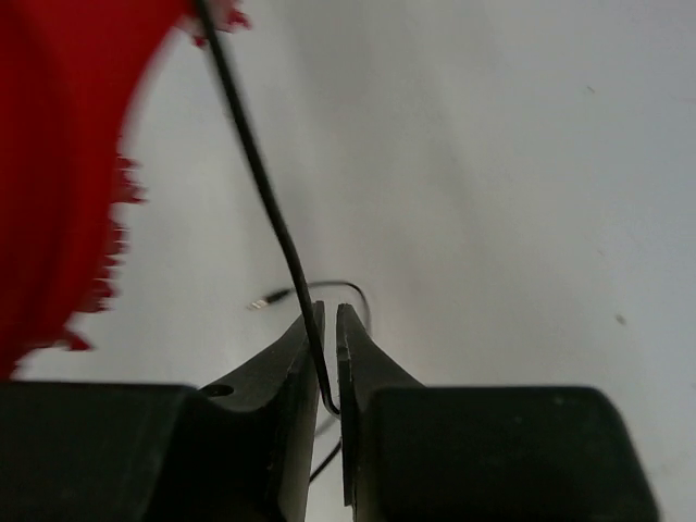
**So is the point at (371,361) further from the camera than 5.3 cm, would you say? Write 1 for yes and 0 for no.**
1

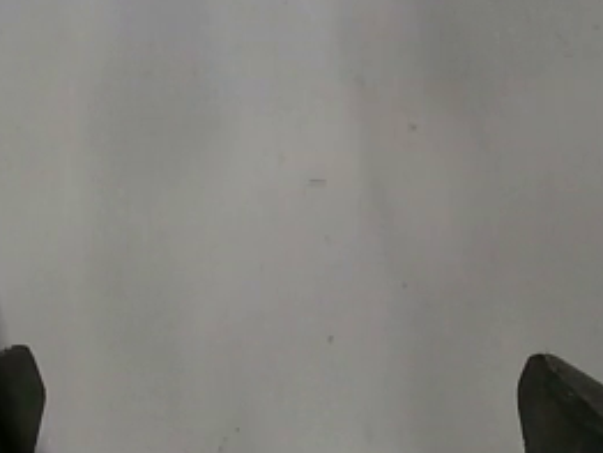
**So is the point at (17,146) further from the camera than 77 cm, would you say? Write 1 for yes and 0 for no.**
0

